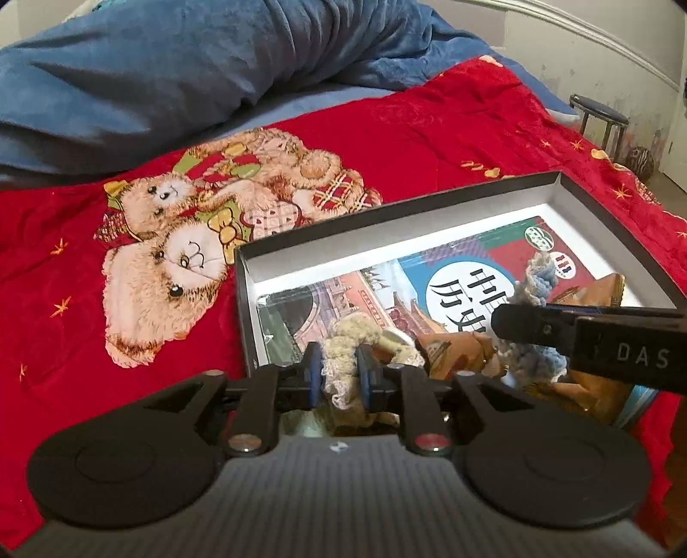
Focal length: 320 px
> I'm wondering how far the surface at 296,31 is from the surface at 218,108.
18.8 cm
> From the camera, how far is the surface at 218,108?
45.0 cm
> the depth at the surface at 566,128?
40.0 cm
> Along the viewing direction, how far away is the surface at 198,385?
8.5 cm
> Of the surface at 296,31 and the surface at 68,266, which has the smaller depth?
the surface at 68,266
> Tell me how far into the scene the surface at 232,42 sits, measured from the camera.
37.0 cm
